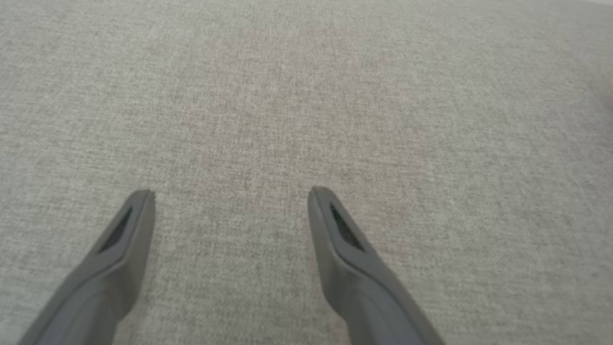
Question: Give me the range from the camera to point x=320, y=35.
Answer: Somewhere near 19.5 centimetres.

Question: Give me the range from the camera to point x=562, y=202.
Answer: Somewhere near 13.8 centimetres.

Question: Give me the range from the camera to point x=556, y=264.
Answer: Somewhere near 12.0 centimetres.

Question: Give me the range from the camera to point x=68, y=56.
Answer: Somewhere near 15.3 centimetres.

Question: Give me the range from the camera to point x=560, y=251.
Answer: Somewhere near 12.4 centimetres.

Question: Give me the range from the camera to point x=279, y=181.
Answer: Somewhere near 12.4 centimetres.

